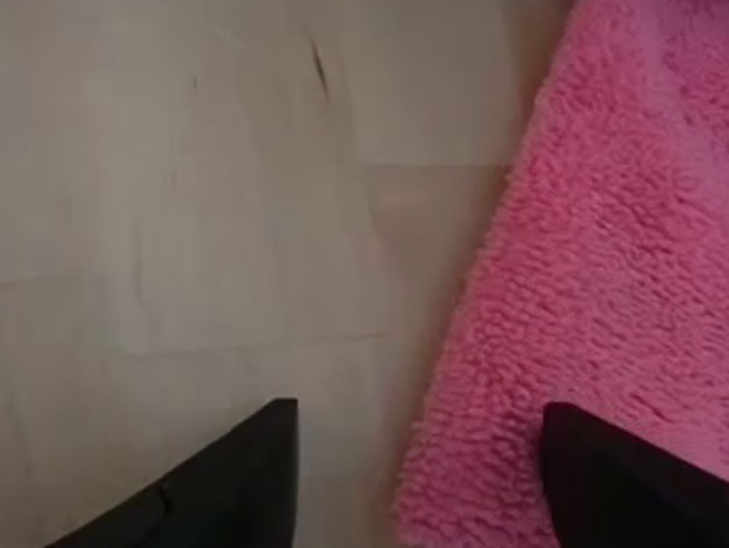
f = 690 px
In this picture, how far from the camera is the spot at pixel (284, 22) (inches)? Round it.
The spot at pixel (284, 22) appears at a camera distance of 5 inches.
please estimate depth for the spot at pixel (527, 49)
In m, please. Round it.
Looking through the camera, the spot at pixel (527, 49) is about 0.15 meters away.
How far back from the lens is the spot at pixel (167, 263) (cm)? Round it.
The depth of the spot at pixel (167, 263) is 11 centimeters.
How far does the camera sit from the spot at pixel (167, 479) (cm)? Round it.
Relative to the camera, the spot at pixel (167, 479) sits at a depth of 7 centimeters.
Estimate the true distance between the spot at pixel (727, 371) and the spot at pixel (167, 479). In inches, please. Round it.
distance from the spot at pixel (727, 371) to the spot at pixel (167, 479) is roughly 4 inches
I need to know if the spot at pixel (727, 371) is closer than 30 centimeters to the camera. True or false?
True.
